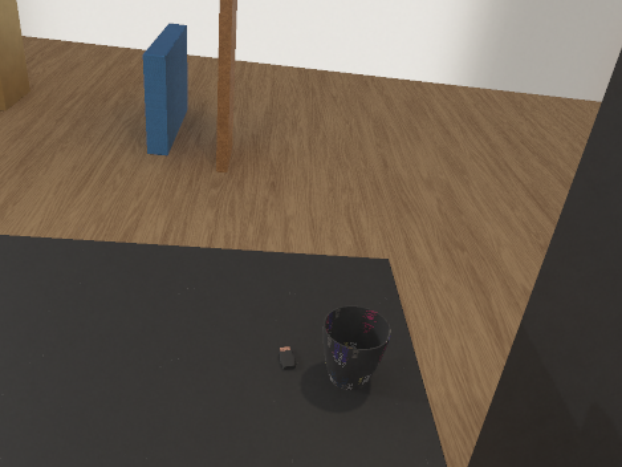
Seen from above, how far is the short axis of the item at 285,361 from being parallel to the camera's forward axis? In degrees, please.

77 degrees

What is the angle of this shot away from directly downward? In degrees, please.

60 degrees

